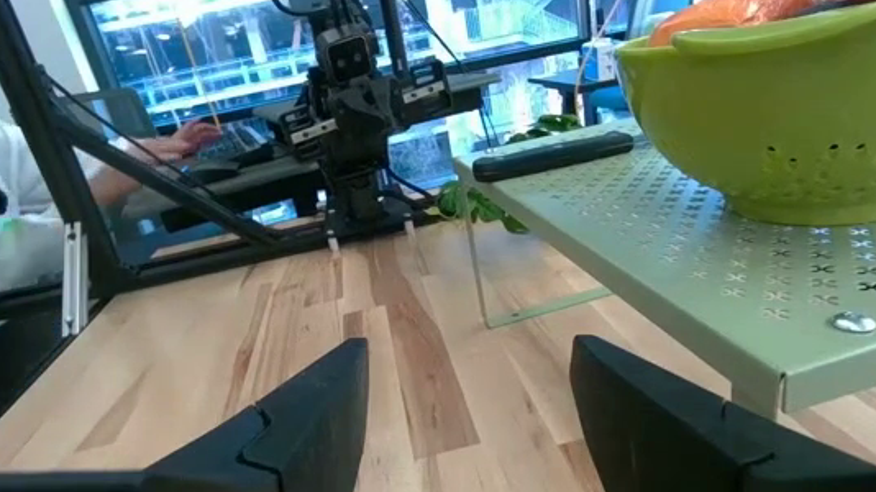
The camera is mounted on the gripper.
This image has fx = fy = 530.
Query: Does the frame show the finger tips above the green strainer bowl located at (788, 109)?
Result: No.
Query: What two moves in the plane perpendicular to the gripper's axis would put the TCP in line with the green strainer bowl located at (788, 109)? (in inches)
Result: 3.6 in to the right, 1.7 in up.
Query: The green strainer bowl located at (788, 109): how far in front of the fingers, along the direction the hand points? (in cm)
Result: 6.1 cm.
